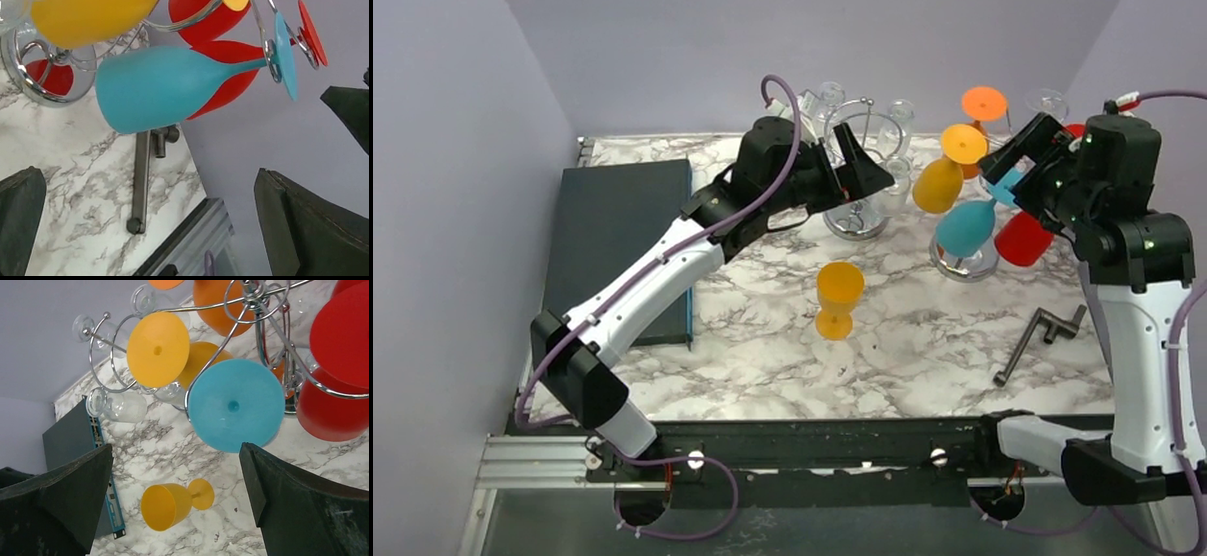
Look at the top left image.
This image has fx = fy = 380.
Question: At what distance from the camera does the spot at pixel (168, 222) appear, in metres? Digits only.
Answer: 0.683

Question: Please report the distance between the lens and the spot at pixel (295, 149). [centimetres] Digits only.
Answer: 68.6

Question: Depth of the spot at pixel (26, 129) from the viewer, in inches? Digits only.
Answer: 19.0

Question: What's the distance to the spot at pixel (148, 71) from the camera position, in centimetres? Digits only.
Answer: 33.1

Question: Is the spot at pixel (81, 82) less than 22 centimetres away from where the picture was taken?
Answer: no

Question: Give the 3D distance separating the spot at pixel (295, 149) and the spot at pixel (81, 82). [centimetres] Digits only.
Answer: 39.1

